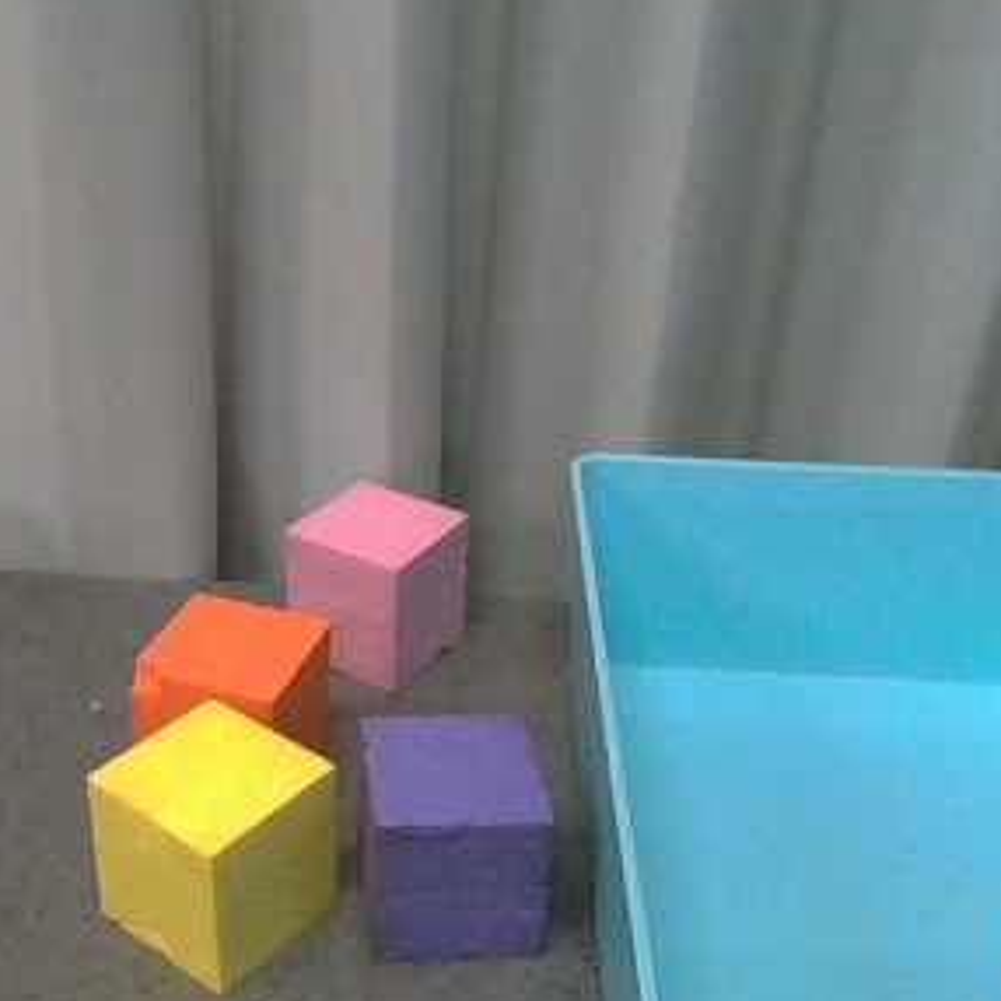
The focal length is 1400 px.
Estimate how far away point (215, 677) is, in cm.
50.7
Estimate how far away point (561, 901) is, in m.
0.49
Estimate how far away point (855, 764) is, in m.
0.56
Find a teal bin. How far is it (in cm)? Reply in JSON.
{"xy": [873, 694], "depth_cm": 60.8}
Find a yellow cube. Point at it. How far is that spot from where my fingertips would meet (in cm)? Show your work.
Where the fingertips would meet: at (411, 904), depth ≈ 10.0 cm
Yellow cube: at (211, 817), depth ≈ 44.3 cm
Ahead = object depth − fingertip depth = 44.3 − 10.0 = 34.3 cm
Right of the fingertips ≈ -3.7 cm
Down from the fingertips ≈ 4.9 cm
Straight-line distance = √(ahead² + right² + down²) = √(34.3² + (-3.7)² + 4.9²) = 34.8 cm
